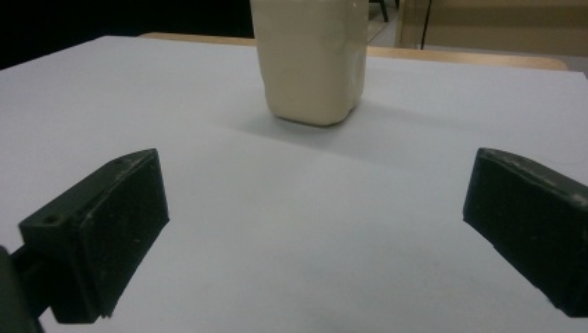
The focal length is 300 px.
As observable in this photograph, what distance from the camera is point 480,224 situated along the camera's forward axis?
81 millimetres

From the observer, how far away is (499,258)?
0.16 meters

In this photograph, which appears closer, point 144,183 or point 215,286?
point 144,183

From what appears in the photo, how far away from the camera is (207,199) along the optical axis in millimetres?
219

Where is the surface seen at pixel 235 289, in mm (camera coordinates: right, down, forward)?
(-31, 66, 161)

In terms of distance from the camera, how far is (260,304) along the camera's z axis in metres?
0.15

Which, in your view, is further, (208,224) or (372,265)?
(208,224)

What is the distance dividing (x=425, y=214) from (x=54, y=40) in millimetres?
1448

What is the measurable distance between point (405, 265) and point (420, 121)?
0.508ft

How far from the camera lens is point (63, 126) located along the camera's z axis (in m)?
0.33

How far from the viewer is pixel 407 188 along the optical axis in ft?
0.68

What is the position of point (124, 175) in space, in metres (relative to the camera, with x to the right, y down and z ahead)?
(-0.040, 0.002, 0.072)

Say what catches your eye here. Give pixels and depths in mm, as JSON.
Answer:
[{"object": "cup", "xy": [311, 58], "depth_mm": 237}]

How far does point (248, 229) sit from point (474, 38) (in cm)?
150.7

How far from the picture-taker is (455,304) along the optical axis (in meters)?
0.14

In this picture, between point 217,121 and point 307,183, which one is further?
point 217,121

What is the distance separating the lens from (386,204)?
0.20 meters

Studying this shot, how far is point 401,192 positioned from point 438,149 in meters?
0.06
